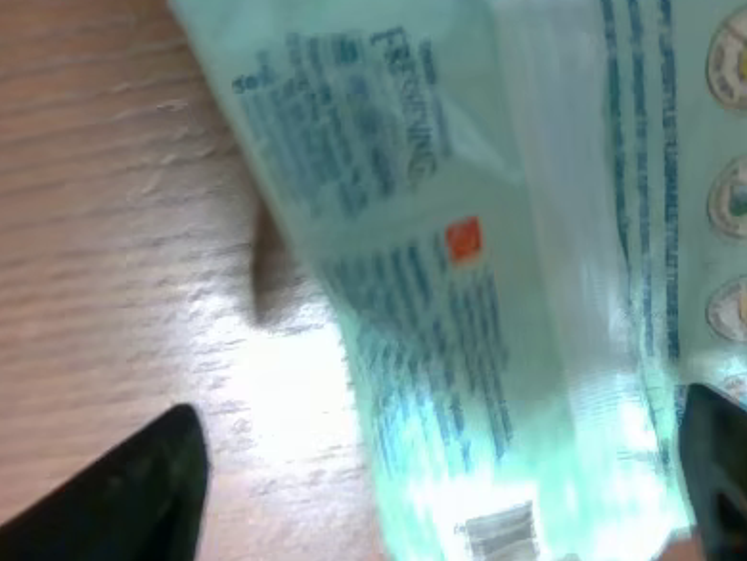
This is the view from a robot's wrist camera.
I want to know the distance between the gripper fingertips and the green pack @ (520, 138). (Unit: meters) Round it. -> 0.05
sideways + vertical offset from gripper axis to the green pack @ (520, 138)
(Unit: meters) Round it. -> 0.01 right / 0.04 up
